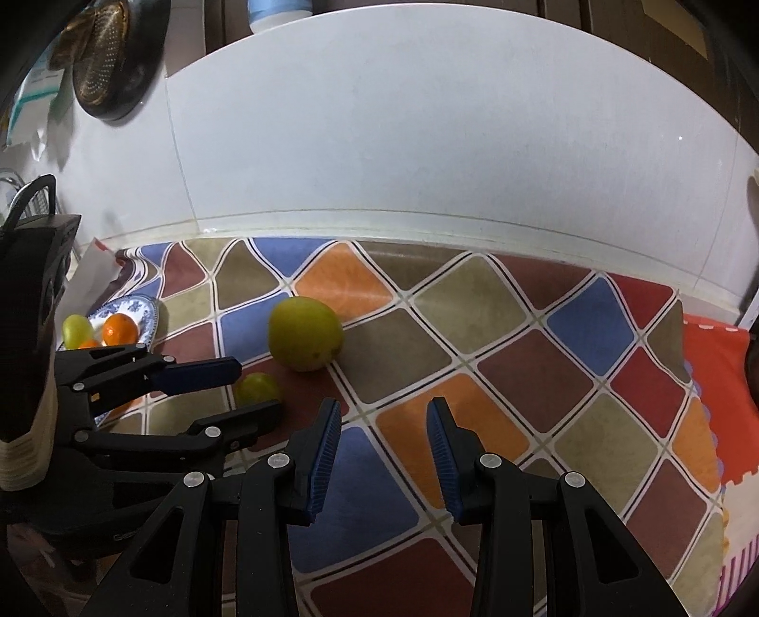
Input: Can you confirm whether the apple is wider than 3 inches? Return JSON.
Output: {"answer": false}
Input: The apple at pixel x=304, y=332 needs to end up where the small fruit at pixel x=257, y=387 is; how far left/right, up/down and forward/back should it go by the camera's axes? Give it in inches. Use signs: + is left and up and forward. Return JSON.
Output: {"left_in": 1.1, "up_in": -1.2, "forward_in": -0.4}
